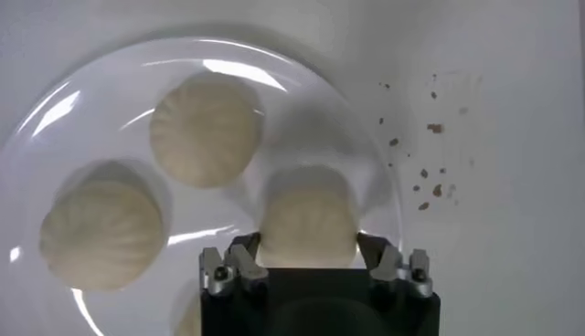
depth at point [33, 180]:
22.4 centimetres.
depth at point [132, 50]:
21.8 centimetres.
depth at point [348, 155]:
24.3 centimetres.
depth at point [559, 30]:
27.0 centimetres.
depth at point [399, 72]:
26.0 centimetres.
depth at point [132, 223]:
21.9 centimetres.
